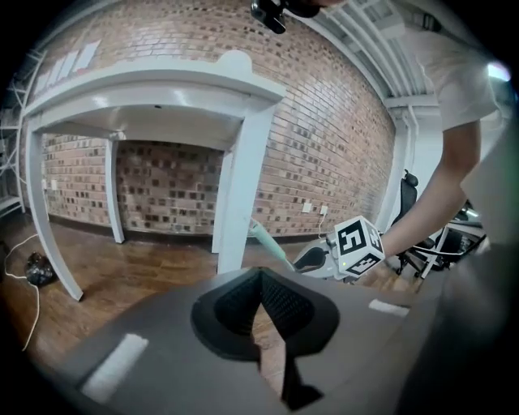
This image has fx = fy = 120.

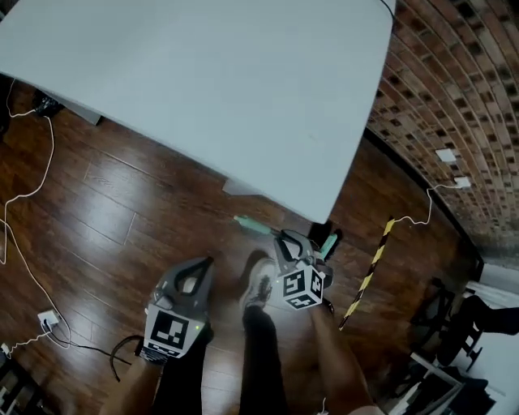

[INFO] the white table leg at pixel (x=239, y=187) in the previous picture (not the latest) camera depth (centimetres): 23.2
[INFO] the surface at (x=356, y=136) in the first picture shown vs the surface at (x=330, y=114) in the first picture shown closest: surface at (x=330, y=114) in the first picture shown
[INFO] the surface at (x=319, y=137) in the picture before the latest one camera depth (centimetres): 92.4
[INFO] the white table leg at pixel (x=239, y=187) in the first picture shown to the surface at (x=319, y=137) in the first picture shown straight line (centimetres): 106.7
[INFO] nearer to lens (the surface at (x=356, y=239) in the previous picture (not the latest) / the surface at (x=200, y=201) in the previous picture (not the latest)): surface at (x=356, y=239) in the previous picture (not the latest)
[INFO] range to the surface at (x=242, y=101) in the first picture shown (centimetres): 17.9
